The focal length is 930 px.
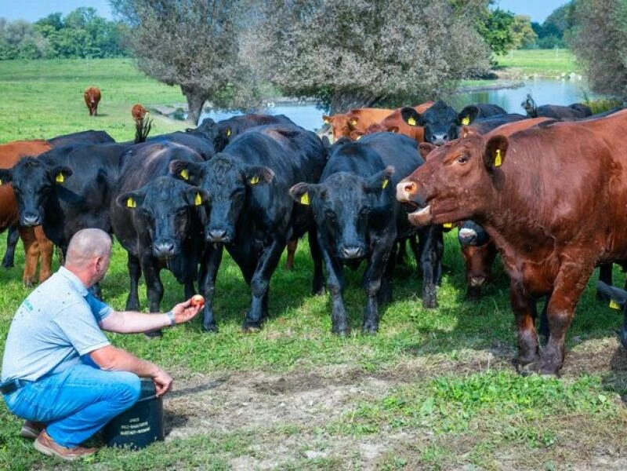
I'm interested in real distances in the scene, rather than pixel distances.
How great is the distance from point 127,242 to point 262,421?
13.1 ft

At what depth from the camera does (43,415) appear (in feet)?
18.6

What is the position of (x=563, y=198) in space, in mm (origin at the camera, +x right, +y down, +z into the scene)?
(1841, -269, 6840)

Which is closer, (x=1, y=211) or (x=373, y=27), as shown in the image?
(x=1, y=211)

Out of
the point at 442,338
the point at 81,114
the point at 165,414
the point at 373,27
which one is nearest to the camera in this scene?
the point at 165,414

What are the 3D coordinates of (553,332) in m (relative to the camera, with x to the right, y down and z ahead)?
(1.81, 0.73, 7.00)

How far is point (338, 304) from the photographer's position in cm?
880

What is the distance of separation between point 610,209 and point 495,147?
1055 mm

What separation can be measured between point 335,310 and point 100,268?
11.5 feet

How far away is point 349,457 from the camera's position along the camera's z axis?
5.59 m

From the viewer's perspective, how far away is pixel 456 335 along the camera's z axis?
844 cm

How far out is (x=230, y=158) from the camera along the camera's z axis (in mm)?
9094

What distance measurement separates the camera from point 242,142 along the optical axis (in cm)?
1008

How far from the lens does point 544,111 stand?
17562 millimetres

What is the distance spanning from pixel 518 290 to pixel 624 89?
105 feet

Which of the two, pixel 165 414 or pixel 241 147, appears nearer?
pixel 165 414

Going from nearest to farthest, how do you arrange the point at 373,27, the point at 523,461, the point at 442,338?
the point at 523,461 → the point at 442,338 → the point at 373,27

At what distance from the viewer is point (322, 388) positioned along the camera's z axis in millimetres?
7012

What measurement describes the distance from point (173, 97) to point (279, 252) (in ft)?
170

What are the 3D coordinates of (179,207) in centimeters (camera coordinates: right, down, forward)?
(-125, -26, 869)

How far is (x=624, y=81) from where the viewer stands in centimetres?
3734

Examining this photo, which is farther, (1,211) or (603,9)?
(603,9)

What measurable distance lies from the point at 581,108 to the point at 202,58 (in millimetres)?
22378
